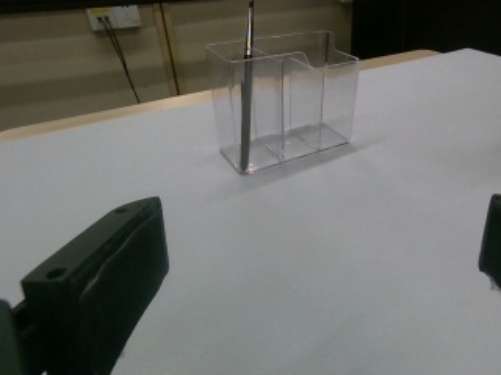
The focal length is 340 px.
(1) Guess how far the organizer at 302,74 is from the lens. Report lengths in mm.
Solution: 282 millimetres
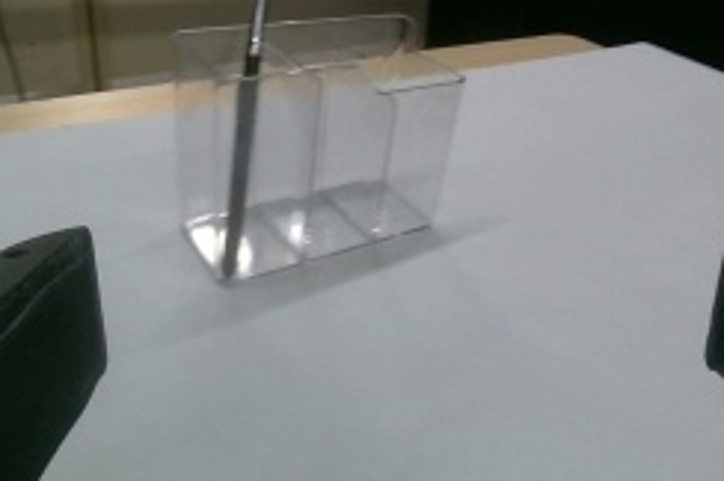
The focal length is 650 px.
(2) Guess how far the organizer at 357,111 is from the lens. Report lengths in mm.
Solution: 281 millimetres
